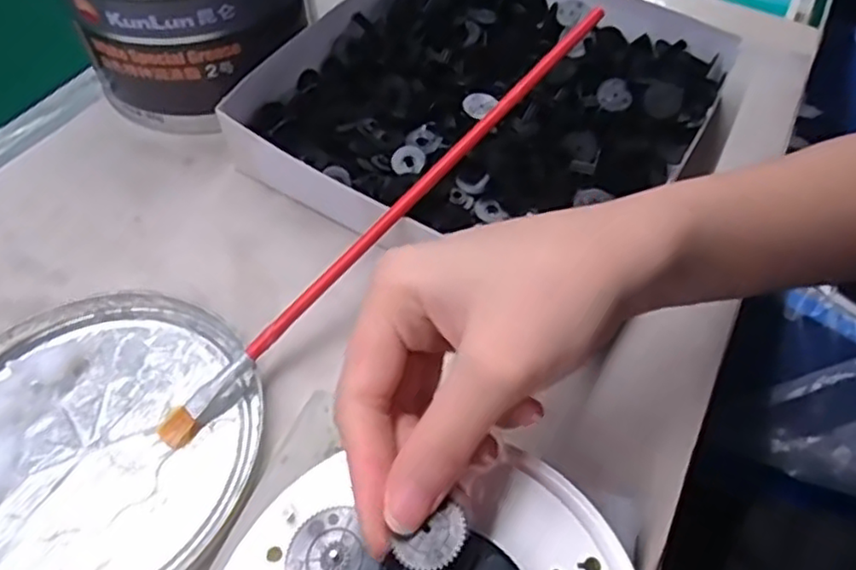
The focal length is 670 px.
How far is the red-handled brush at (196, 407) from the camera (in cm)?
28.3
